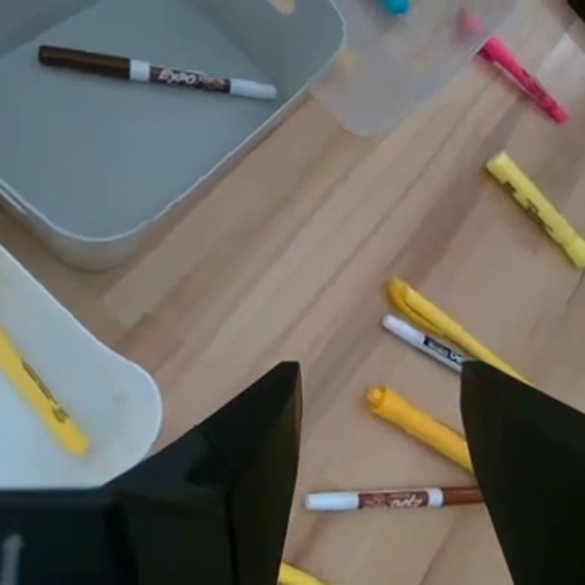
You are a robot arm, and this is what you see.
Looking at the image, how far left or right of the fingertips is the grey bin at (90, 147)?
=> left by 0.149 metres
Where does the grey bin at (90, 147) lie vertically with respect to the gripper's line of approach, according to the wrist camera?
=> up by 0.035 metres
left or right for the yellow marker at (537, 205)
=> right
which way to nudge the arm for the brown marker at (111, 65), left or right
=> left
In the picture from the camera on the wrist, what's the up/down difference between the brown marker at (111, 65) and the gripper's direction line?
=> up by 0.078 metres
